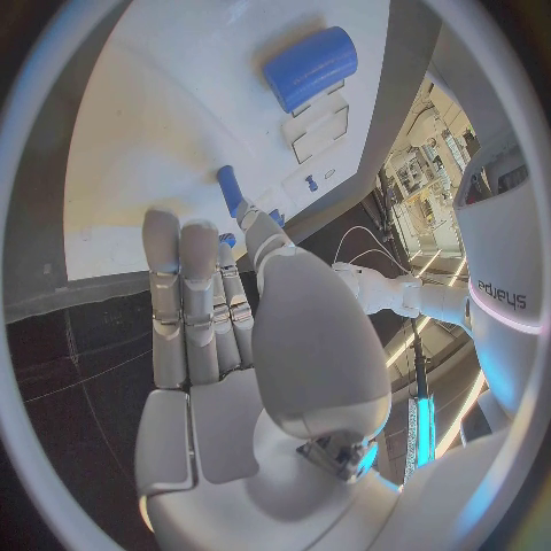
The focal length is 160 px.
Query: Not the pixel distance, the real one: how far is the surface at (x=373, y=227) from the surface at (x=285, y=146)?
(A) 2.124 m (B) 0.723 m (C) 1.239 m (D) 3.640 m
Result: (B) 0.723 m
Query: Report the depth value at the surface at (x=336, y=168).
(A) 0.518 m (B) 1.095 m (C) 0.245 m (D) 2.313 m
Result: (C) 0.245 m
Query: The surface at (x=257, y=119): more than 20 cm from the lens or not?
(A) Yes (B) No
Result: (B) No
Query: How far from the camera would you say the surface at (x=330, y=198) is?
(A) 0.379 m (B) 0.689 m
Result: (A) 0.379 m
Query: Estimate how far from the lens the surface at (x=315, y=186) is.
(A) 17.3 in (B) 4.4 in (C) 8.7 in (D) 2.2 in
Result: (C) 8.7 in
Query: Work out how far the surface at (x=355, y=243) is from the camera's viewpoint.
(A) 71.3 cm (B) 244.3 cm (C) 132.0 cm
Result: (A) 71.3 cm
